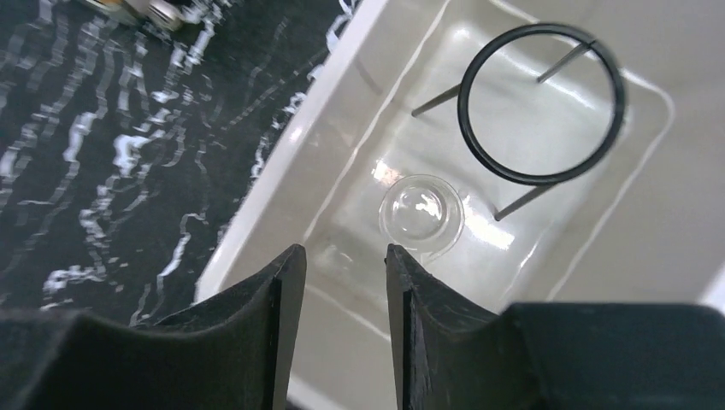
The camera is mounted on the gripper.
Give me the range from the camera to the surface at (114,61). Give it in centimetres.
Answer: 34.6
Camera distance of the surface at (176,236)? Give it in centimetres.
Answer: 34.6
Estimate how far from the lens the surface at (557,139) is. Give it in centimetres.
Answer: 30.2
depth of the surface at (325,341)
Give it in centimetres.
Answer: 23.2
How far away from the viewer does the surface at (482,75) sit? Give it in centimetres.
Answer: 30.6
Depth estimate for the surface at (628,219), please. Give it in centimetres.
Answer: 24.3
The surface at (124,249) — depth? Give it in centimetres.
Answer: 35.3
